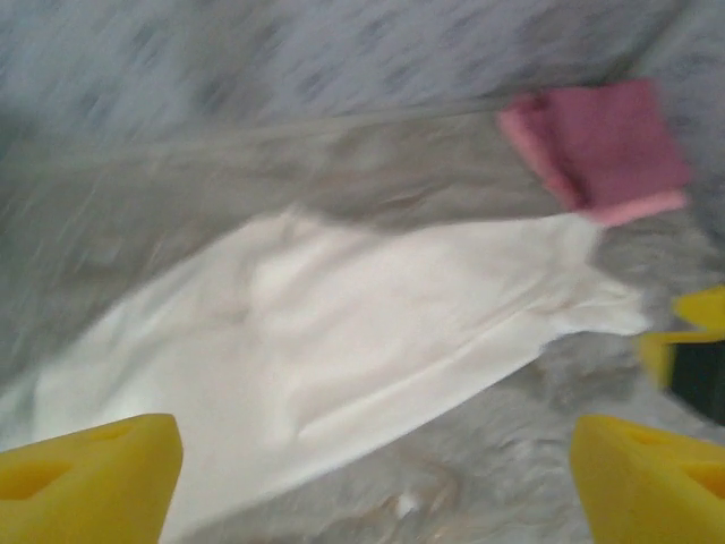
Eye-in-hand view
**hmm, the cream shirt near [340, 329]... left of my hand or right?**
left

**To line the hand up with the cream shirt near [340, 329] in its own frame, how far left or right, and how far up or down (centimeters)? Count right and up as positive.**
[-3.1, -16.3]

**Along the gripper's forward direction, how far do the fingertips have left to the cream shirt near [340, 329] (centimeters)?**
29.6

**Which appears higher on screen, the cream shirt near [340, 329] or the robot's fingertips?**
the cream shirt near [340, 329]

